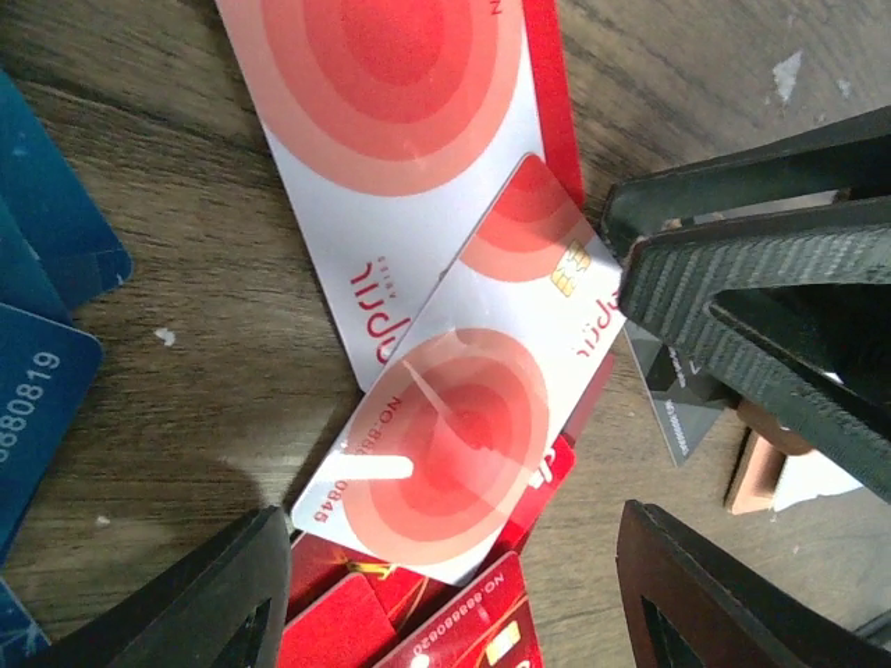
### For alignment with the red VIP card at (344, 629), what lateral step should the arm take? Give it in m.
0.022 to the left

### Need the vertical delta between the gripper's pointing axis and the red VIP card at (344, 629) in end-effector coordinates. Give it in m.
0.027 down

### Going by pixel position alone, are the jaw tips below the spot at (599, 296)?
yes

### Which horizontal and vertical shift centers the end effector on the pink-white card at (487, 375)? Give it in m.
0.007 to the right and 0.014 up

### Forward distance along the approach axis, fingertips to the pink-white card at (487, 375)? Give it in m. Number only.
0.033

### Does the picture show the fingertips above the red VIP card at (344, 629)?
yes

